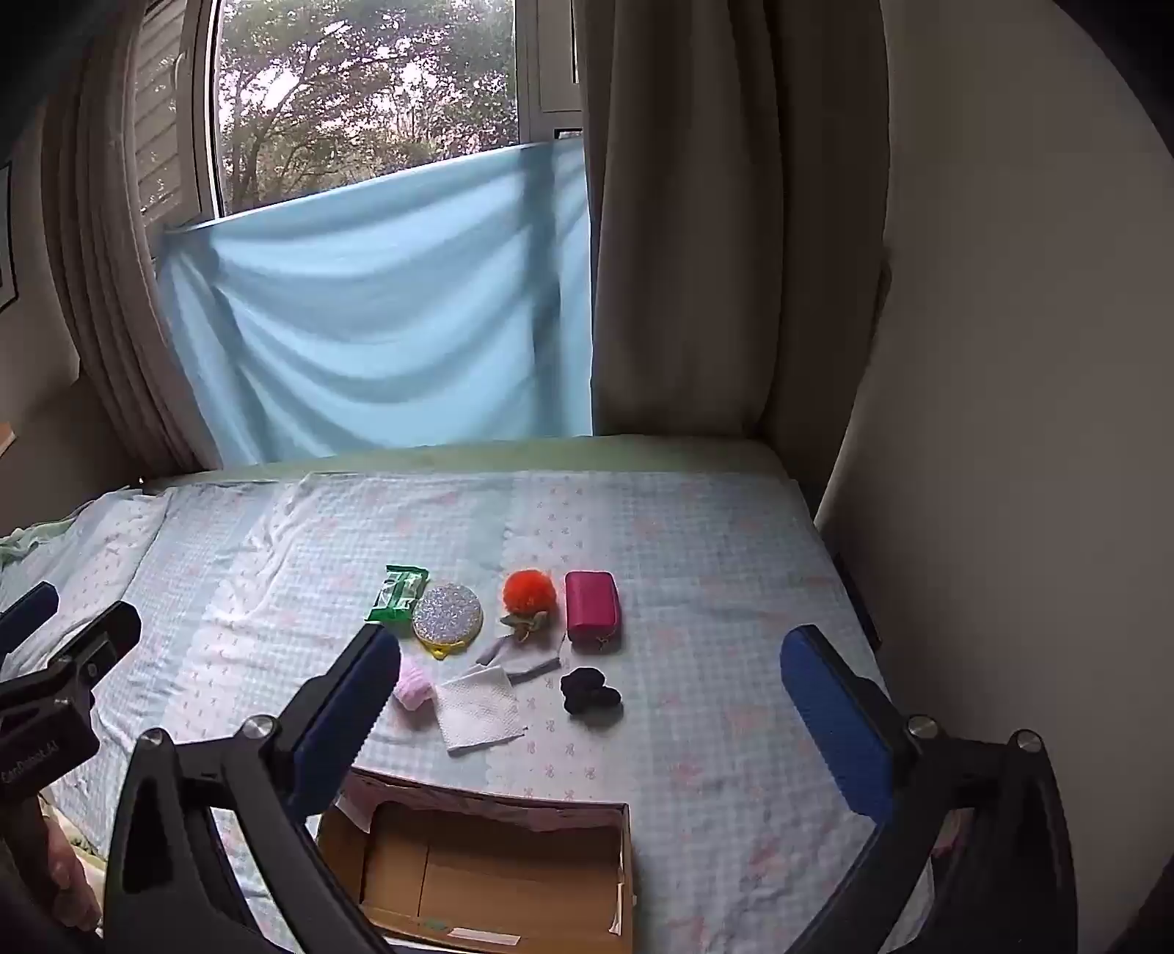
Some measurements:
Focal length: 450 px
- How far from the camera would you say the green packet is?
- ~62.2 centimeters
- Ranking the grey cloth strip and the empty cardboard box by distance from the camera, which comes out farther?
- the grey cloth strip
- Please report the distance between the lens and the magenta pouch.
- ~58.2 centimeters
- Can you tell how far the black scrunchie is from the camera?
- ~49.7 centimeters
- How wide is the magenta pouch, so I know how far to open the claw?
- ~7.3 centimeters
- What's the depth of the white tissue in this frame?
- ~51.4 centimeters
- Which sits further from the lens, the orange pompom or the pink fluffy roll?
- the orange pompom
